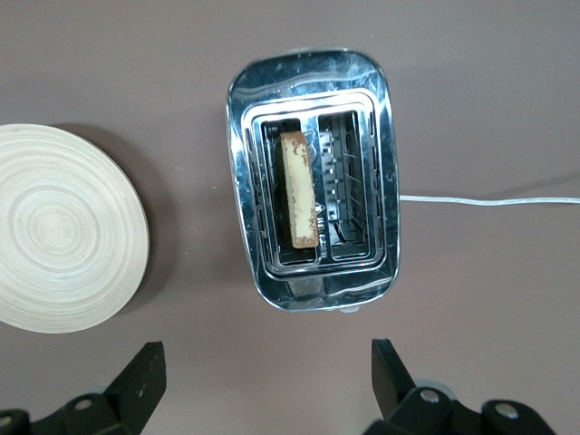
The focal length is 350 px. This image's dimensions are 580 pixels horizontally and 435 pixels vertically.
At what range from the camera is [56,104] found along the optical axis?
48.8 centimetres

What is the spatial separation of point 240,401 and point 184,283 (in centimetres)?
22.7

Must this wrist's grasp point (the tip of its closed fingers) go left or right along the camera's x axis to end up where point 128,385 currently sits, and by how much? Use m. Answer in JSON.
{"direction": "left", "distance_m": 0.044}

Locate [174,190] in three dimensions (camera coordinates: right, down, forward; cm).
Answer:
(-17.2, -4.1, 51.3)

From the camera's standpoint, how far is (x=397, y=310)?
1.803 feet

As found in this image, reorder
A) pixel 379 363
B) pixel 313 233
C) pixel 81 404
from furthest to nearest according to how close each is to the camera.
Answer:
pixel 313 233, pixel 379 363, pixel 81 404

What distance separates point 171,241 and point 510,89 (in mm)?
529

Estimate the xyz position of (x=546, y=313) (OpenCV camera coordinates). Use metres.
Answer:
(0.402, 0.149, 0.548)

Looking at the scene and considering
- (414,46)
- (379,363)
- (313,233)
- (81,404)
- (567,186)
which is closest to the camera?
(81,404)

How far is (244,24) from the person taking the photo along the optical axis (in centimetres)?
46.2

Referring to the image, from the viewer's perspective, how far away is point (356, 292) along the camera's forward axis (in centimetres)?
35.1

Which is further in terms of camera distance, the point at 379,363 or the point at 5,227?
the point at 5,227

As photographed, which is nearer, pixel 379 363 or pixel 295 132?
pixel 379 363

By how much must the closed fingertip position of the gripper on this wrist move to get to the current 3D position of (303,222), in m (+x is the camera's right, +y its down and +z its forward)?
(0.020, -0.057, 0.136)

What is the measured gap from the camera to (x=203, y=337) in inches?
22.19

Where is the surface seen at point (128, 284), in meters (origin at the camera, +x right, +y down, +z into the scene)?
(-0.238, 0.095, 0.508)

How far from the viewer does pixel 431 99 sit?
48.0 cm

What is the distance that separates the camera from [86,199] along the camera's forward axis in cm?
50.0

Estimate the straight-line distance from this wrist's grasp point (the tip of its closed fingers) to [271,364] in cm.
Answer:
44.7

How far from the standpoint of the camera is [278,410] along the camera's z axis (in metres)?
0.592

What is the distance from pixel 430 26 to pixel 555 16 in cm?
16.1

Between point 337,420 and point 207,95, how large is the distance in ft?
1.840

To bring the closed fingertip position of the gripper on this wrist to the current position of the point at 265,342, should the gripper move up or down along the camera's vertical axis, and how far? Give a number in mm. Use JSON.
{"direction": "down", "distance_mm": 139}

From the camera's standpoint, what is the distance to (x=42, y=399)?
0.591 meters

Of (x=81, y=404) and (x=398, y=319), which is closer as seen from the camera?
(x=81, y=404)

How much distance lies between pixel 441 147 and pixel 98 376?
65.5cm

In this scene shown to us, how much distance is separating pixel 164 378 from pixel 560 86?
58.8 centimetres
